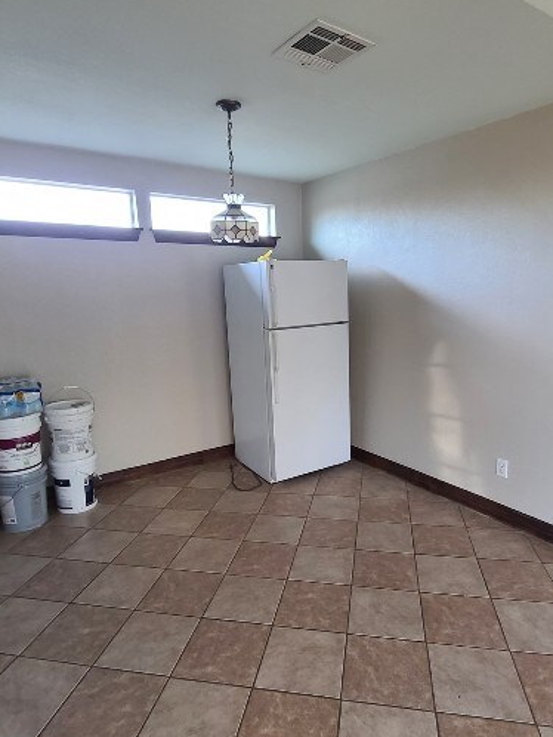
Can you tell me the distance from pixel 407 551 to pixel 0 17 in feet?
9.89

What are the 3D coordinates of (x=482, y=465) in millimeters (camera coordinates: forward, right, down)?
(2819, 1367, 637)

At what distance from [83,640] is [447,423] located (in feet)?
7.98

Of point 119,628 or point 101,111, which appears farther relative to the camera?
point 101,111

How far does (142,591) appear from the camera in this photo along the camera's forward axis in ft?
7.57

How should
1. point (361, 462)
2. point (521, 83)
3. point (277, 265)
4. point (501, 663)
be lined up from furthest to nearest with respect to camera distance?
1. point (361, 462)
2. point (277, 265)
3. point (521, 83)
4. point (501, 663)

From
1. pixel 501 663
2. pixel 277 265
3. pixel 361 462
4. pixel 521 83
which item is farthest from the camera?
pixel 361 462

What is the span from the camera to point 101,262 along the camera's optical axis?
340 centimetres

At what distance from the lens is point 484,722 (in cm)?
148

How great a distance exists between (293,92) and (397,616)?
2.57 m

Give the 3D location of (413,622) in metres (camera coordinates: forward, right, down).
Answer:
(1.96, 0.63, 1.15)

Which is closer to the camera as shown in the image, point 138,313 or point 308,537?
point 308,537

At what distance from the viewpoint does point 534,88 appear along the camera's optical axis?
2.09m

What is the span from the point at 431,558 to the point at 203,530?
141cm

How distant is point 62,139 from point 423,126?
2.32m

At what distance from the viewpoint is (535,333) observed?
8.02 feet

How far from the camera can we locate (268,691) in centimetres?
166

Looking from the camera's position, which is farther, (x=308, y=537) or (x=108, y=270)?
(x=108, y=270)

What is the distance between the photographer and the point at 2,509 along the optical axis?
117 inches

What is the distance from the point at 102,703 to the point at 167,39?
2526 millimetres

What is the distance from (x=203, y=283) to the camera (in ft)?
12.5

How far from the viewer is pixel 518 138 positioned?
2432 mm

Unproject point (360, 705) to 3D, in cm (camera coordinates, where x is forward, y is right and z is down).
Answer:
(158, 31, 122)
